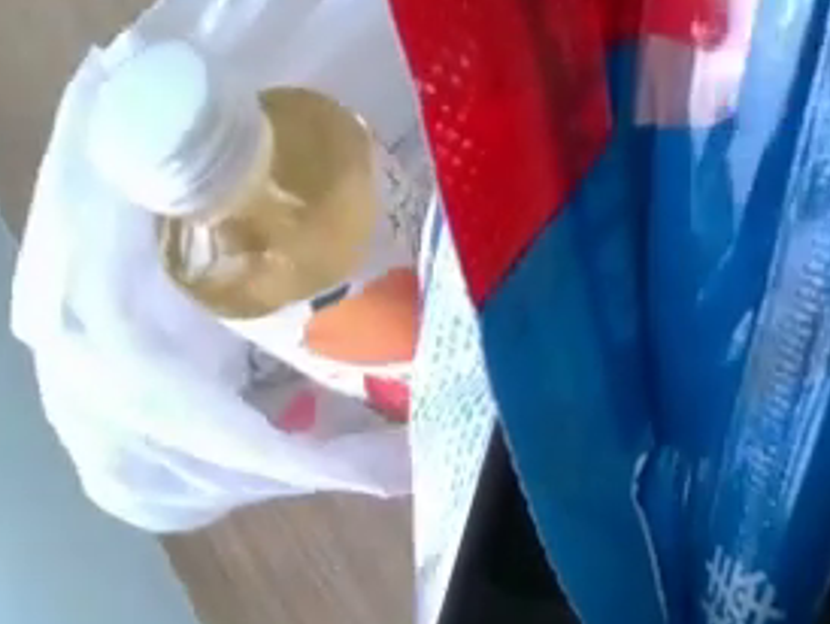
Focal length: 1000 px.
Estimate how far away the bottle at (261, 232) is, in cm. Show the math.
True size ≈ 6.5 cm
Endpoints: (215, 314), (336, 104)
Size in the image = √((336 - 215)² + (314 - 104)²) = 242 px
Distance from the camera = focal length · true size / size in the image = 1000 · 6.5 / 242 = 26.9 cm
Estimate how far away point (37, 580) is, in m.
1.364
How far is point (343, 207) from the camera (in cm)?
26.0
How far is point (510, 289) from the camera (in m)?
0.058
